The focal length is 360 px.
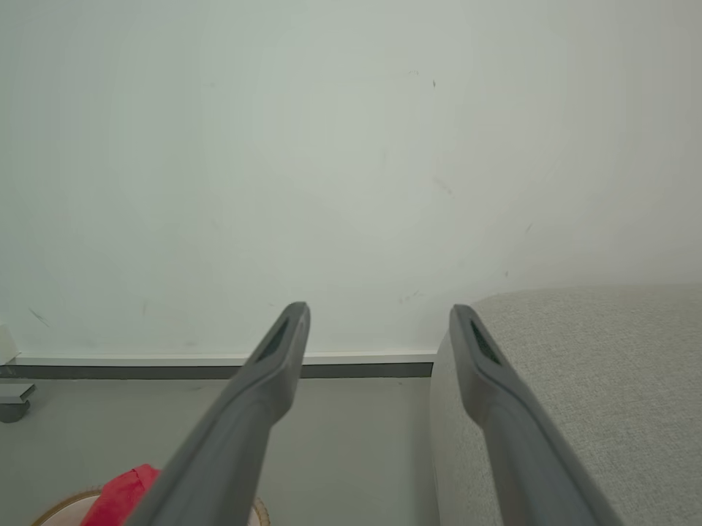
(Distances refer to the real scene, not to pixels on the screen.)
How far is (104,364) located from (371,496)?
2.301 feet

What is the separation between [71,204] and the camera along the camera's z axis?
2.394 ft

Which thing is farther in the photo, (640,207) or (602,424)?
(640,207)

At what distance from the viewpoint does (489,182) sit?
62.3 cm

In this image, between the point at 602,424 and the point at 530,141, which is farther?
the point at 530,141

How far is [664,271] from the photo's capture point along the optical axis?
64.6cm

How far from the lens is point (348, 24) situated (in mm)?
562

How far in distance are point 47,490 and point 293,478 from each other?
1.461ft

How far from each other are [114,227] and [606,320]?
840 mm

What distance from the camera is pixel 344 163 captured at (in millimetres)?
642

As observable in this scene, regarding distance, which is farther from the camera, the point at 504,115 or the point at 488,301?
the point at 504,115

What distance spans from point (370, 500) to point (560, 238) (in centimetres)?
58.1

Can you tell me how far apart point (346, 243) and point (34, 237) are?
2.102 ft

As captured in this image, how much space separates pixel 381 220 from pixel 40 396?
90.3 centimetres

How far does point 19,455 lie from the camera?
0.704 metres

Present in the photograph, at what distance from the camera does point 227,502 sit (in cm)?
6.0

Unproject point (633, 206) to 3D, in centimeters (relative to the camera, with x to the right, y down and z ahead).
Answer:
(51.3, -10.6, 60.6)

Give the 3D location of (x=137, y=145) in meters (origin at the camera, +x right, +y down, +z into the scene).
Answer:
(-0.375, -0.207, 0.671)

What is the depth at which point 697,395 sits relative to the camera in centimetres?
23.7

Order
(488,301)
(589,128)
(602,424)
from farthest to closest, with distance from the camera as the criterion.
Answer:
(589,128), (488,301), (602,424)

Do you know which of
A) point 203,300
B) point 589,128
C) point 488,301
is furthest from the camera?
point 203,300

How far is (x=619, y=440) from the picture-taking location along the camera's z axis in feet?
0.742

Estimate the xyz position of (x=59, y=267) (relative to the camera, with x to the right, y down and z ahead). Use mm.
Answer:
(-615, 11, 791)
